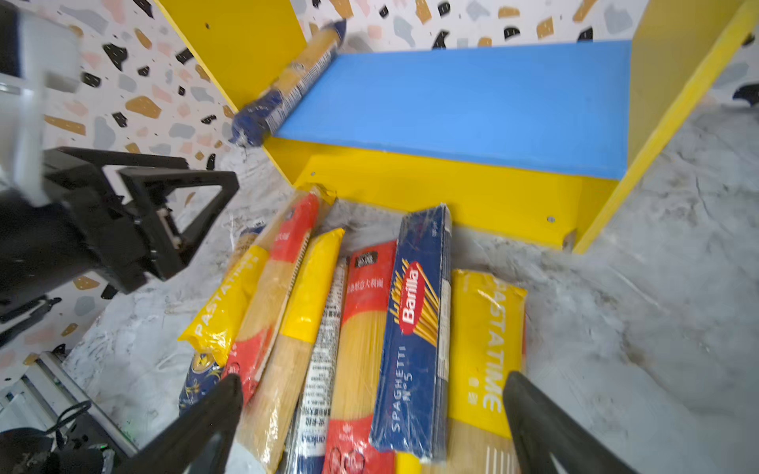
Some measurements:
Operator: Advance the TCP 400 mm along its approach direction: would it remain short of the dark blue Barilla pack at (x=414, y=328)?
Robot: Nope.
Operator: The dark blue Barilla pack at (x=414, y=328) on the left side of the tool?
Robot: Nope.
